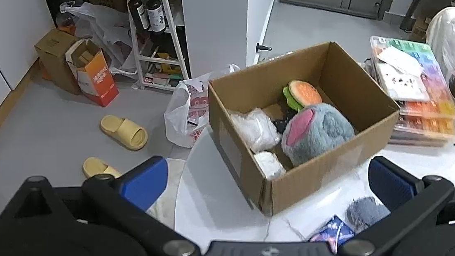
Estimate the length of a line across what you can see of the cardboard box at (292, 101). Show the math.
Real span ~ 17.8 cm
Edge pixels: (270, 60), (335, 178)
Span in pixels = sqrt((335 - 270)**2 + (178 - 60)**2) = 135 px
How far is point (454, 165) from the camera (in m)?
0.429
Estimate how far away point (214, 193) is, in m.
0.381
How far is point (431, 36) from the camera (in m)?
1.373
